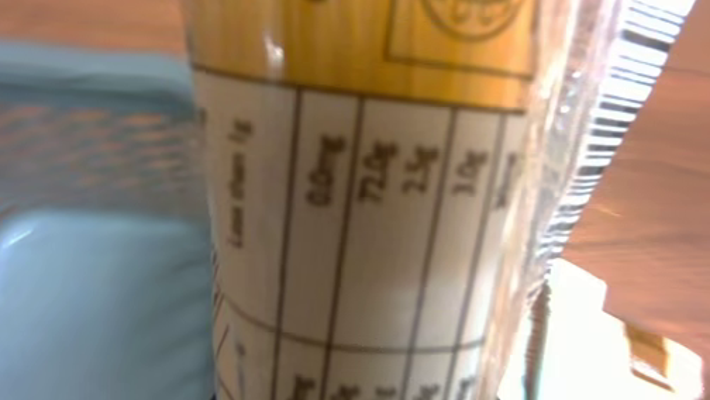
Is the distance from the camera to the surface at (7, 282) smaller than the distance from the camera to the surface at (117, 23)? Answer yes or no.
Yes.
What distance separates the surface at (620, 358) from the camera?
0.547 meters.
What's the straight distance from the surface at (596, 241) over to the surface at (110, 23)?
0.677 meters.
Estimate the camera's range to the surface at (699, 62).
0.677 meters.
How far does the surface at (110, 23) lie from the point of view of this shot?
0.556 meters.
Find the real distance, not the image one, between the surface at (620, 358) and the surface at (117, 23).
0.734 meters.
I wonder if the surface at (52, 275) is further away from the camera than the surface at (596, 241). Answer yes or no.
No.
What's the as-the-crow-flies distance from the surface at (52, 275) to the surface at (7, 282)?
0.038 meters.
